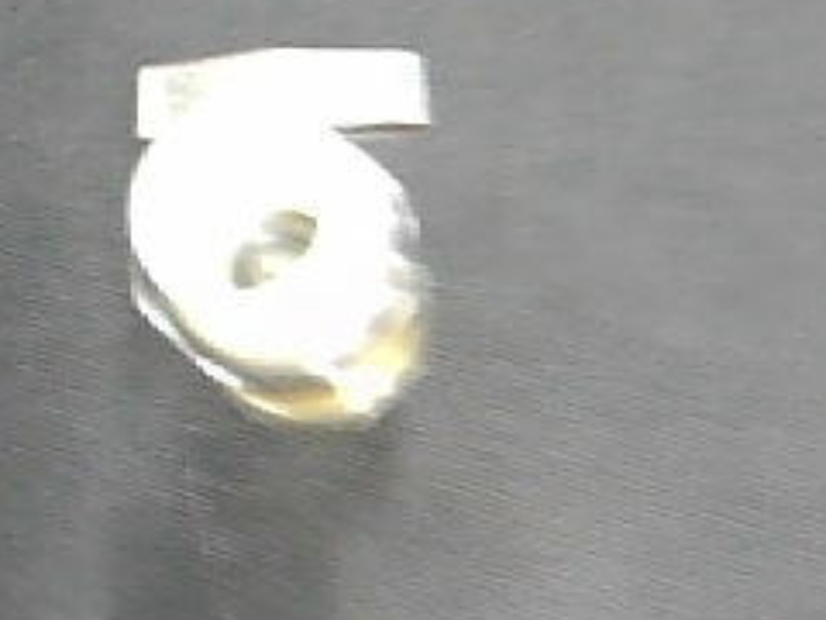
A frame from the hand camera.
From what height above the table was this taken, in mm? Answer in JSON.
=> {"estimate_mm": 329}
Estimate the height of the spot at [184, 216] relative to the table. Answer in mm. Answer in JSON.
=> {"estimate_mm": 94}
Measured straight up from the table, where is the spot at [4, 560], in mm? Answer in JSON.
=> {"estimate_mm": 0}
